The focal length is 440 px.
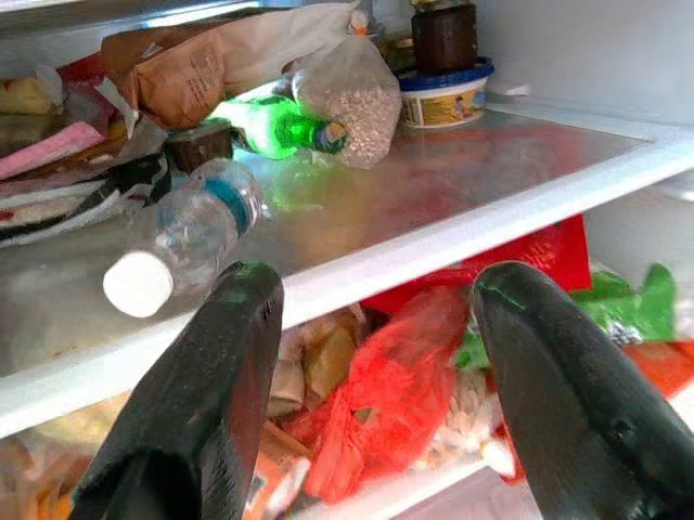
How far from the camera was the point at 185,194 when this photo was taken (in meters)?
0.26

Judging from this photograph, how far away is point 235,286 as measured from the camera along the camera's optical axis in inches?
3.43

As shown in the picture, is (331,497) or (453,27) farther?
(453,27)

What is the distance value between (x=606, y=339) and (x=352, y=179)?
34.2cm

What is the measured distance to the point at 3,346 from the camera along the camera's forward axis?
29.0 cm

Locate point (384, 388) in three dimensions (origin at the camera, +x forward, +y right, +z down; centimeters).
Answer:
(33.5, 2.5, 9.8)

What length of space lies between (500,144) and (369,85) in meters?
0.13

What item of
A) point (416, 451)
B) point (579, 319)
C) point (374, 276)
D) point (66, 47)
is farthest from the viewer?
point (66, 47)

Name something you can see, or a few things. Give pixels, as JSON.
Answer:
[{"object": "glossy glass shelf", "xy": [434, 173]}]

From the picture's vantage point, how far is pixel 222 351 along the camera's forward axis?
0.07 meters

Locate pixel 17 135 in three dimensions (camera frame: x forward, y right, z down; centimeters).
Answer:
(37.0, -28.0, -10.3)

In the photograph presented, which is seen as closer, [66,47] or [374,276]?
[374,276]

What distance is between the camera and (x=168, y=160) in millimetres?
418

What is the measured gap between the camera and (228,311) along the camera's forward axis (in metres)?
0.08

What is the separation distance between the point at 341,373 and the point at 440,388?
81mm

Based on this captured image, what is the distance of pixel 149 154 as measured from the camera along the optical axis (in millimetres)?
387

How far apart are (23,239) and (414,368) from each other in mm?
333

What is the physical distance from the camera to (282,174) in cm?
43.0
